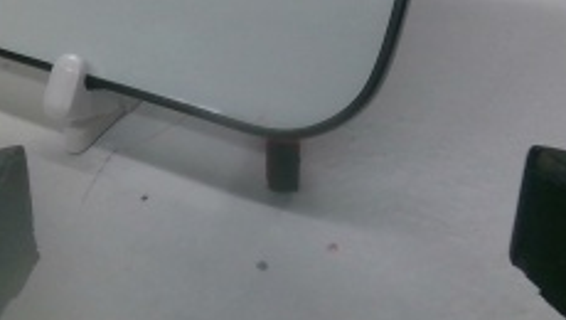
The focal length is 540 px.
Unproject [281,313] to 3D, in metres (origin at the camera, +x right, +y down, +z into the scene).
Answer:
(-0.001, 0.041, 0.146)

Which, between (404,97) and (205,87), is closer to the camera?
(205,87)

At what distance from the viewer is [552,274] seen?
0.300 feet

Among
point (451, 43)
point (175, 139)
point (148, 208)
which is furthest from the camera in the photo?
point (451, 43)

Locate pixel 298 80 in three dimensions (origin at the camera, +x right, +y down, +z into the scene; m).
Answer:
(0.004, -0.023, 0.154)

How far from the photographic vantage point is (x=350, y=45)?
149mm

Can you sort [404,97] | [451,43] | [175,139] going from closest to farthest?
[175,139] < [404,97] < [451,43]

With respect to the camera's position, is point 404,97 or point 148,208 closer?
point 148,208

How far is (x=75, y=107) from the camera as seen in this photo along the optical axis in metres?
0.17

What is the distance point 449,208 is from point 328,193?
37mm

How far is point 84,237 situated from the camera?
161 millimetres

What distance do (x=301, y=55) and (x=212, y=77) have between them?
0.03 metres

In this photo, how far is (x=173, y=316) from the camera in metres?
0.14

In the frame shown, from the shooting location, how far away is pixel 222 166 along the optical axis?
0.603 ft

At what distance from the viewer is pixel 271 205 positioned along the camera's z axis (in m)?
0.17

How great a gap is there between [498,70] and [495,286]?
0.349ft

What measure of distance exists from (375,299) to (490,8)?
0.17 m

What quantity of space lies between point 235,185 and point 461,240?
0.233ft

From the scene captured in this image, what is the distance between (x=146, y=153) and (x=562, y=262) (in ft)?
0.45

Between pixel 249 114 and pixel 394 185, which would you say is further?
pixel 394 185

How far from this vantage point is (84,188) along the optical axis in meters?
0.17

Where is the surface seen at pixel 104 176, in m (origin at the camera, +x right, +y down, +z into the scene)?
(-0.061, 0.006, 0.179)

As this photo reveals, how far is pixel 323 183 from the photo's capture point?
7.09 inches
